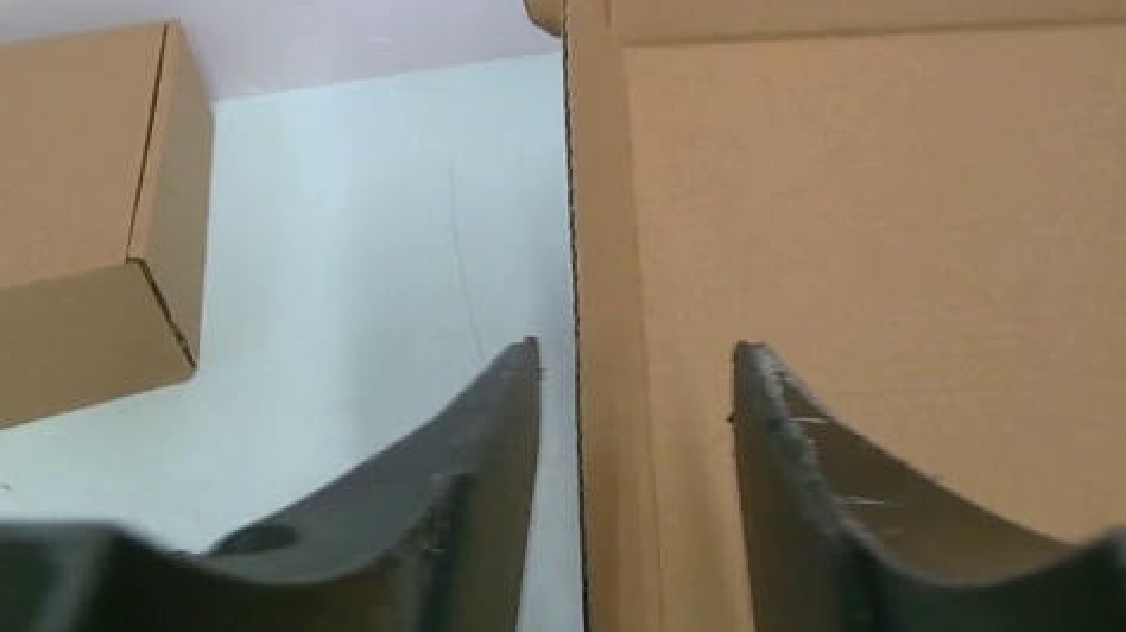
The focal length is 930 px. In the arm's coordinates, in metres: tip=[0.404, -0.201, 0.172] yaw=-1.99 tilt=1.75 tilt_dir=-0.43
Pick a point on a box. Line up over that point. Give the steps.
Box: at (43, 167)
Going straight down, the gripper lands at: (638, 504)
Error right in the picture ~ -0.235 m
Error up in the picture ~ 0.198 m
Picture right, in the arm's axes = (cos(yaw), sin(yaw)) = (cos(-1.99), sin(-1.99)) = (-0.407, -0.913)
Picture up, in the arm's axes = (-sin(yaw), cos(yaw)) = (0.913, -0.407)
Move = error right * picture right + error up * picture up = -0.235 * (-0.407, -0.913) + 0.198 * (0.913, -0.407) = (0.276, 0.134) m
New position = tip + move = (0.404, -0.201) + (0.276, 0.134) = (0.680, -0.067) m
Length of the move = sqrt(0.276**2 + 0.134**2) = 0.307 m
Lined up before moving (within 0.02 m)? 0.307 >= 0.02, so no
